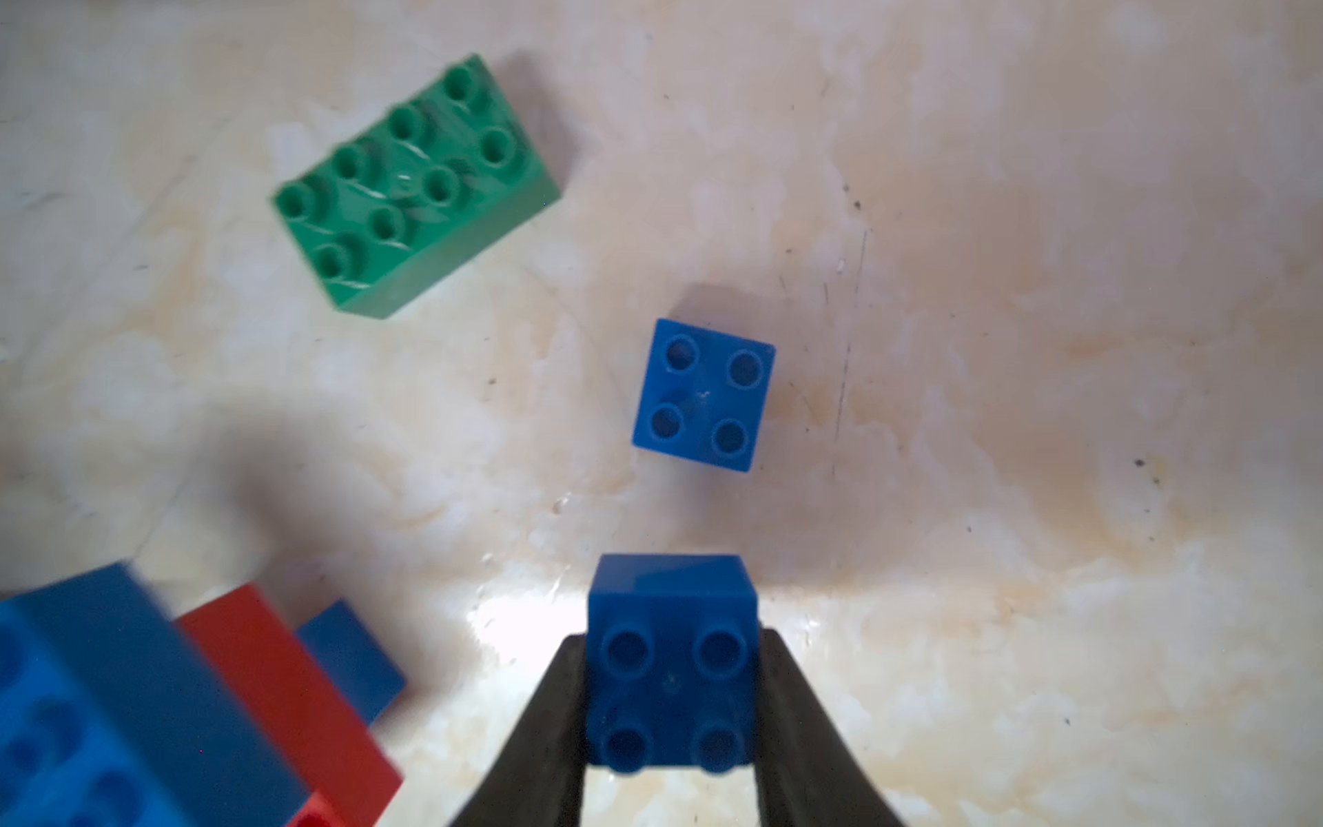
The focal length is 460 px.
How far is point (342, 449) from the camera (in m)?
0.139
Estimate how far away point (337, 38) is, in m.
0.136
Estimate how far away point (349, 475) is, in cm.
14.0
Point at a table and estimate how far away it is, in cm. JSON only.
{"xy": [1003, 287], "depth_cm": 13.9}
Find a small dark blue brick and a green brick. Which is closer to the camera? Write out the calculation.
Small dark blue brick: pixel (672, 688), depth ≈ 8.3 cm
Green brick: pixel (415, 187), depth ≈ 11.8 cm
Depths: 8.3 < 11.8
Closer: small dark blue brick
